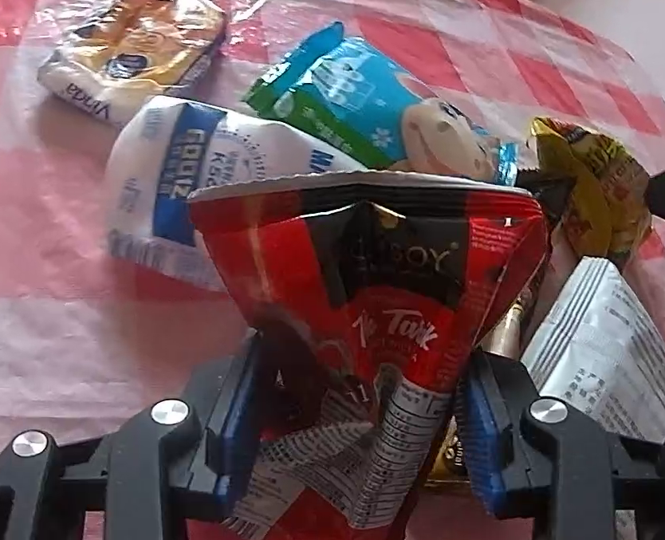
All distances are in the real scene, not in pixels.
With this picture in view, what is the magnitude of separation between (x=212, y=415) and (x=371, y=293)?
36 millimetres

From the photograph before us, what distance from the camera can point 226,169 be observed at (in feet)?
0.46

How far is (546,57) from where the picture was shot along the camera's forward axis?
315 mm

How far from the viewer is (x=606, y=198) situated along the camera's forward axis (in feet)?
0.61

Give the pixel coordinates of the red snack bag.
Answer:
(368, 313)

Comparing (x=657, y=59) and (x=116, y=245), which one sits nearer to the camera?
(x=116, y=245)

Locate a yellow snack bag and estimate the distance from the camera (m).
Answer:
(596, 192), 0.188 m

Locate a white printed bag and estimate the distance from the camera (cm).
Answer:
(607,353), 14.1 cm

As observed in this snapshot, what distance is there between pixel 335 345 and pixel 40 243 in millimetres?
100

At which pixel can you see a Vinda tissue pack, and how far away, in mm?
(133, 53), 160 mm

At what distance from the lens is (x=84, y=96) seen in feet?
0.49

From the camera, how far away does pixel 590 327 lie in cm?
14.6

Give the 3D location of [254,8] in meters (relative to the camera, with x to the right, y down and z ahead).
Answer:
(-0.041, -0.130, 0.219)

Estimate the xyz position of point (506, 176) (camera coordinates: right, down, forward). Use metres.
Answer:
(0.070, -0.036, 0.186)

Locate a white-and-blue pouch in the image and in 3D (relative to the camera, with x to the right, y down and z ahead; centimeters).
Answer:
[177, 184], at (-4.4, -2.3, 13.3)

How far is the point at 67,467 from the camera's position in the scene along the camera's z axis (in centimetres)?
7.2

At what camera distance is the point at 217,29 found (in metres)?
0.18

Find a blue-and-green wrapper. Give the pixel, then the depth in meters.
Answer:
(368, 104), 0.166 meters

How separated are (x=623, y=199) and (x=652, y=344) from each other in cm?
6.7

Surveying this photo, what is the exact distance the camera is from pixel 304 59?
17.2cm

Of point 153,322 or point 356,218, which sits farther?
point 153,322

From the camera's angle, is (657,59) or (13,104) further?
(657,59)

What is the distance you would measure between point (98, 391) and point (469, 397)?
0.09 metres
